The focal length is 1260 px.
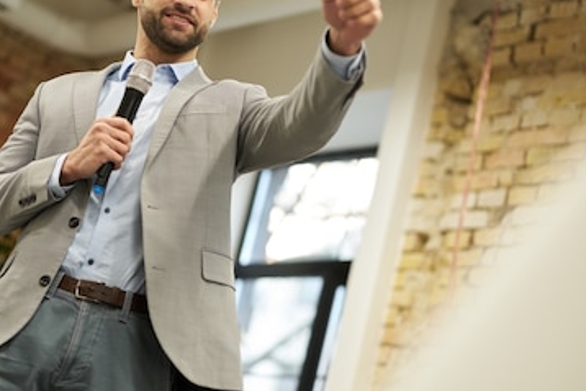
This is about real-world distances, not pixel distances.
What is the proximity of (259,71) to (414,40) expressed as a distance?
1.00 metres

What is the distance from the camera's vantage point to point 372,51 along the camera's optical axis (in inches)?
216

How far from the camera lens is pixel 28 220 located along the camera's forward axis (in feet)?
5.01

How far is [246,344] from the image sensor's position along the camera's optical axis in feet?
19.9

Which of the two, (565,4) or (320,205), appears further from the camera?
(320,205)

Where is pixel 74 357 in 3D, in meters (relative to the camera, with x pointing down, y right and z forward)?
(0.18, -0.24, 1.38)

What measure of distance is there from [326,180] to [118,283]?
4716mm

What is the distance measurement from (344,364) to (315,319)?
3.33 ft

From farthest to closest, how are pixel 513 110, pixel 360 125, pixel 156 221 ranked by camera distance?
pixel 360 125, pixel 513 110, pixel 156 221

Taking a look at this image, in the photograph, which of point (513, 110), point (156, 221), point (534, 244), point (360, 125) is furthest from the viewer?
point (360, 125)

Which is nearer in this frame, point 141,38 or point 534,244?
point 534,244

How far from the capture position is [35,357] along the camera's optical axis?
1379 mm

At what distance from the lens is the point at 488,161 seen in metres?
4.80

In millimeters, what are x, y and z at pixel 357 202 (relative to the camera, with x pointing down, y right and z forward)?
(31, 303, 5943)

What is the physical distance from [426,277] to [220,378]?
11.2 ft

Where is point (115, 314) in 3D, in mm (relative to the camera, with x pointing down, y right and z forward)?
(136, -202, 1419)

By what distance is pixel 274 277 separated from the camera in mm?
6131

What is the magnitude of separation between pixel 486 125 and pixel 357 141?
1.20m

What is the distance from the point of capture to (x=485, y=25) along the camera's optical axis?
201 inches

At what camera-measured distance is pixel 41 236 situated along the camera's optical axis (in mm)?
1482

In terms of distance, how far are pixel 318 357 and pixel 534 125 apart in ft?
5.24

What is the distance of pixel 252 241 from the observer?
636 centimetres

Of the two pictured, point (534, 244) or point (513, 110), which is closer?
point (534, 244)
